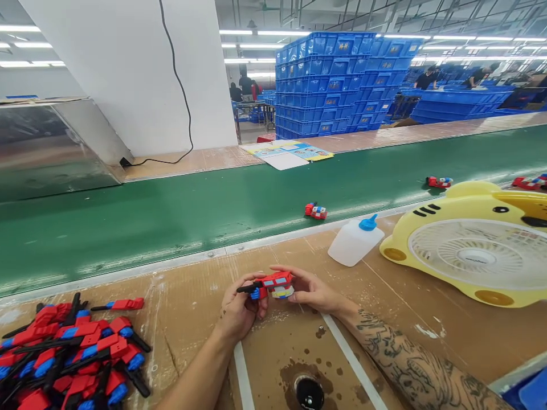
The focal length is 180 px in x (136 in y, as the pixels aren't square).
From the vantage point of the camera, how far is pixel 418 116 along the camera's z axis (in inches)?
84.43

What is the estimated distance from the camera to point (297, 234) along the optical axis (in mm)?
532

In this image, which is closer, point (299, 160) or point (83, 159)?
point (83, 159)

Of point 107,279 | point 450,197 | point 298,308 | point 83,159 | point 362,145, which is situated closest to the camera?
point 450,197

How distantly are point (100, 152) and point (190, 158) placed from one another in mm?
414

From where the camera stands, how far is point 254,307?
0.343 m

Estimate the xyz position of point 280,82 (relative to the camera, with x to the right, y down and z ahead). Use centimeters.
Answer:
(4.9, -128.9, 141.8)

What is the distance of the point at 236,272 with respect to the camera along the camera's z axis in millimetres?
425

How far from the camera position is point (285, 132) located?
63.04 inches

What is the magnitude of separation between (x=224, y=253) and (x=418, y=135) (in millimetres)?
1759

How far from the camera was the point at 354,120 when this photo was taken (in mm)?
1469

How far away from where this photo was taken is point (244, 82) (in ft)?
16.508

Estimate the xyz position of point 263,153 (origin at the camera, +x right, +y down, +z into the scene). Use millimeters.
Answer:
(-63, -412, 1074)

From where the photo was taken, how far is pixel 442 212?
33.0 cm

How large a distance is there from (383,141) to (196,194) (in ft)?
4.413

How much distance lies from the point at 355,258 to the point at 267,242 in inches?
8.66

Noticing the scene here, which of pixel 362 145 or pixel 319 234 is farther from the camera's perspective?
pixel 362 145

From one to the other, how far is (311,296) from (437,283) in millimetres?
321

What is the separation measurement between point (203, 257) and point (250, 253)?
0.409 feet

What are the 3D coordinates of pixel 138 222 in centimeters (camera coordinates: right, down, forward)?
(-57.7, 10.0, 72.9)

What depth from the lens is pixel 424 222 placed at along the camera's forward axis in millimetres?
356

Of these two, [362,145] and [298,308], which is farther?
[362,145]

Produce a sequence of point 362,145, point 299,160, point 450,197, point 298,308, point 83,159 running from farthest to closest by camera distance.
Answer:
point 362,145 → point 299,160 → point 83,159 → point 298,308 → point 450,197
